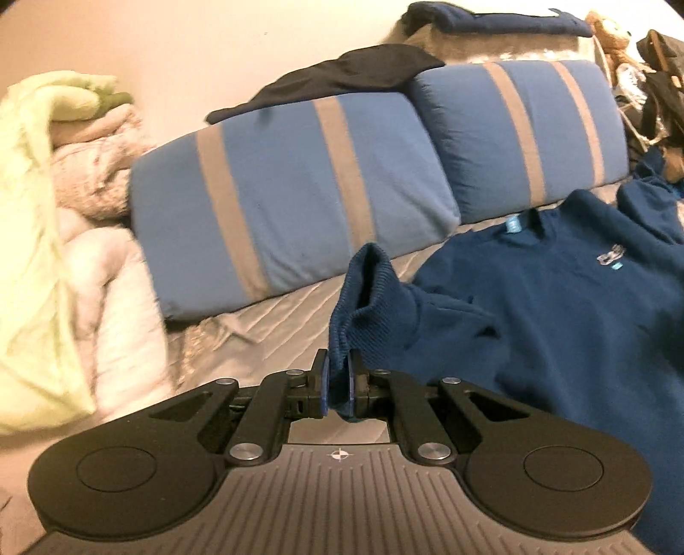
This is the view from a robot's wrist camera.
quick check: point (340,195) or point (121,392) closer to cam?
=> Point (121,392).
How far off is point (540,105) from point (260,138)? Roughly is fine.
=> 54 cm.
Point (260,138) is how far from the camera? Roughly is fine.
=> 47 cm.
